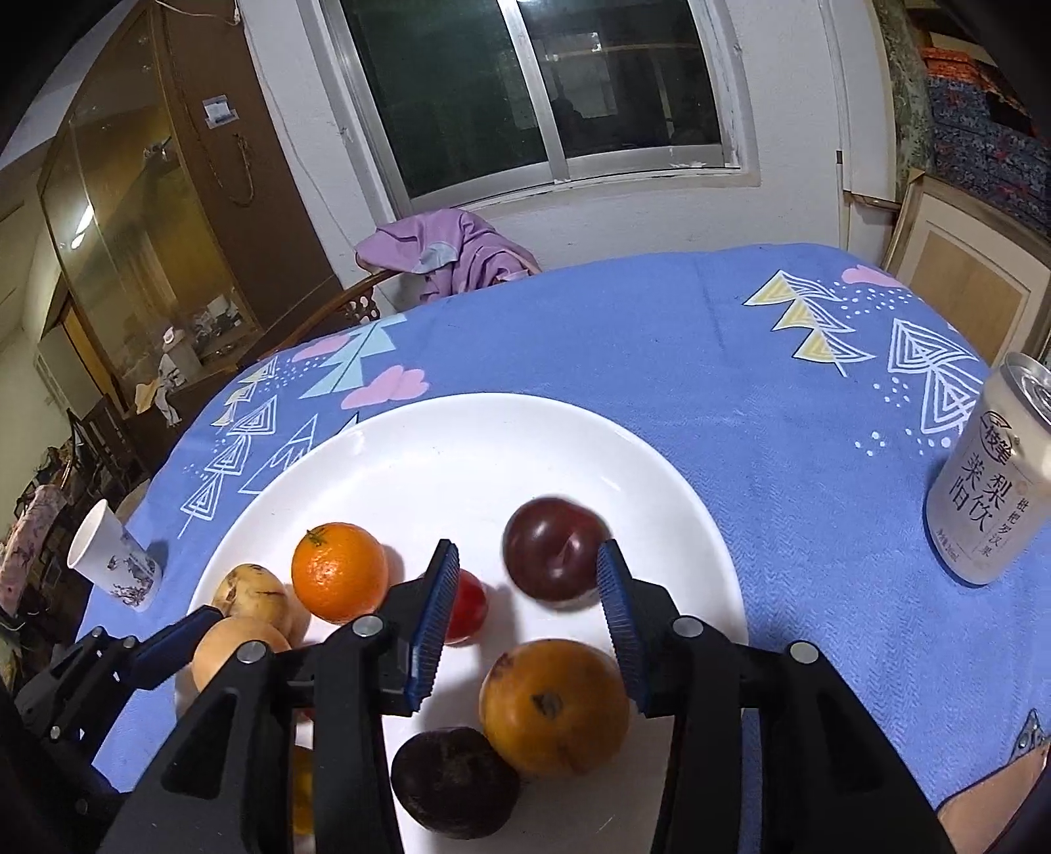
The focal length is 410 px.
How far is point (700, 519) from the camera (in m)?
0.131
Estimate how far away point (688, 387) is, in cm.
23.0
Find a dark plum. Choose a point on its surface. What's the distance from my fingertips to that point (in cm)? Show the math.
Where the fingertips would meet: at (531, 559), depth ~ 12.9 cm
Dark plum: at (556, 551), depth ~ 13.0 cm
Ahead = object depth - fingertip depth = 13.0 - 12.9 = 0.1 cm
Right of the fingertips ~ 0.8 cm
Down from the fingertips ~ -0.3 cm
Distance = sqrt(ahead**2 + right**2 + down**2) = sqrt(0.1**2 + 0.8**2 + (-0.3)**2) = 0.9 cm
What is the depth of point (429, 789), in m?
0.088
